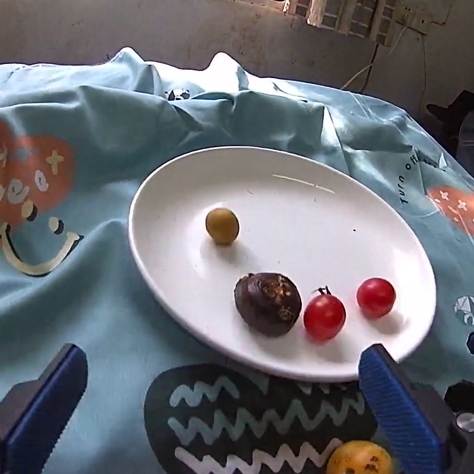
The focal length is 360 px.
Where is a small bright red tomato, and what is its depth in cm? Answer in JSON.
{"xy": [376, 293], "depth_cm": 24.9}
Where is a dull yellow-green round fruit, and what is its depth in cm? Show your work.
Position in the image: (220, 222)
Endpoints: (222, 207), (222, 244)
Span in pixels = 244 - 207 = 37 px
True span ≈ 2.9 cm
Distance = focal length × true span / span in pixels = 360 × 2.9 / 37 = 28.2 cm
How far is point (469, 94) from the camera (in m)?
0.97
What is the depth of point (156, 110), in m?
0.35
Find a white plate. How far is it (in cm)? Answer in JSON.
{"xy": [311, 224], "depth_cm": 33.3}
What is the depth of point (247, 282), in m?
0.23
